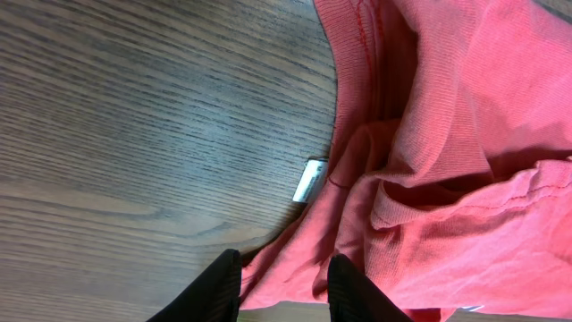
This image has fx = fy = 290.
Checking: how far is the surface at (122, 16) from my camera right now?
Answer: 10.8 cm
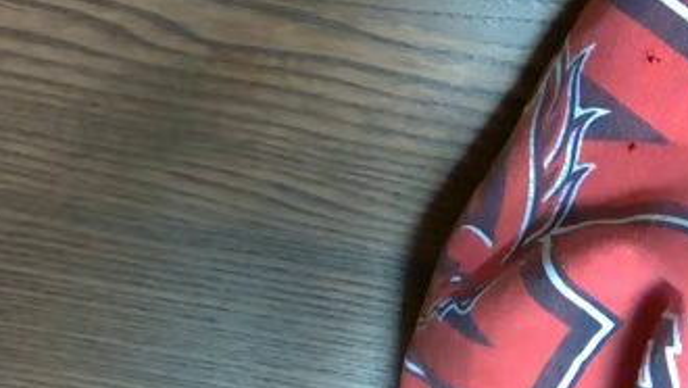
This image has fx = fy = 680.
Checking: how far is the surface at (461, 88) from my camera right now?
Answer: 20.6 cm
